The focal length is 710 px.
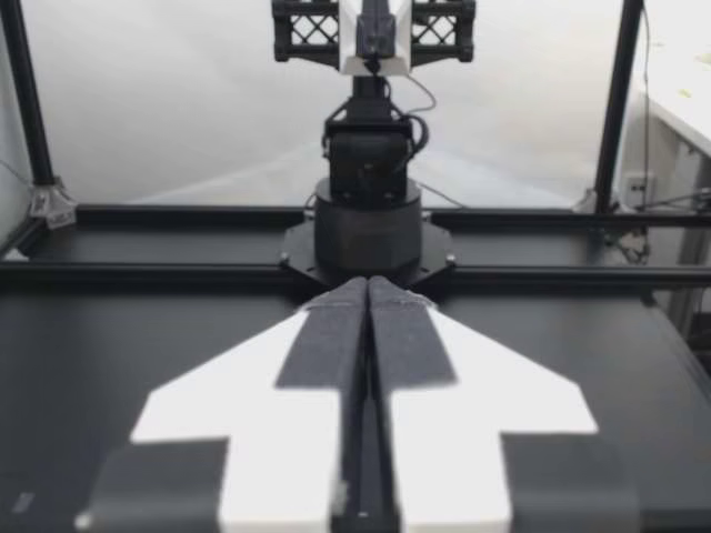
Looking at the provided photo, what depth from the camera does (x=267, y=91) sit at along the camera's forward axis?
955mm

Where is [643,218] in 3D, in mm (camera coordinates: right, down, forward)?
(339, -57, 902)

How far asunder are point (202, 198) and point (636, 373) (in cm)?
64.7

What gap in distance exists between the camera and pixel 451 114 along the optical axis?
0.972 metres

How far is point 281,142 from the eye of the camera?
99.1 centimetres

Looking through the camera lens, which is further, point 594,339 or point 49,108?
point 49,108

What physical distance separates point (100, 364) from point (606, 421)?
446mm

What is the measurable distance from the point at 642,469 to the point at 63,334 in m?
0.536

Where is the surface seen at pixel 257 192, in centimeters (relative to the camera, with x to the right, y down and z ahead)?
(-17.3, -10.1, 102.3)

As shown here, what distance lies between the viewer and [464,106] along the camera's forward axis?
3.168ft

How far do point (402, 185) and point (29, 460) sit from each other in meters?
0.426

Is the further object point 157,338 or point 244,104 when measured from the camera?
point 244,104

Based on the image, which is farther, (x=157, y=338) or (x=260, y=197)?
(x=260, y=197)

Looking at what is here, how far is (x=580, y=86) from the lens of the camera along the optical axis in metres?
0.947

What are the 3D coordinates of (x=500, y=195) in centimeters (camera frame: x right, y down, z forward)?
(17.7, -9.6, 102.1)

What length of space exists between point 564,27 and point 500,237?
287 mm

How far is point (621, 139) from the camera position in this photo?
90.1cm

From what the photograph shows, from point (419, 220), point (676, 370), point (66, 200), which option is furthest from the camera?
point (66, 200)

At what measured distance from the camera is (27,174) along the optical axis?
901 millimetres

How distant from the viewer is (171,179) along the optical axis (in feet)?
3.297

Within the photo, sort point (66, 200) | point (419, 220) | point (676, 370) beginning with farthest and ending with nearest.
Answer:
1. point (66, 200)
2. point (419, 220)
3. point (676, 370)

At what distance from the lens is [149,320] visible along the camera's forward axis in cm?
71.4

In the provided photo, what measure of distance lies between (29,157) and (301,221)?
13.85 inches
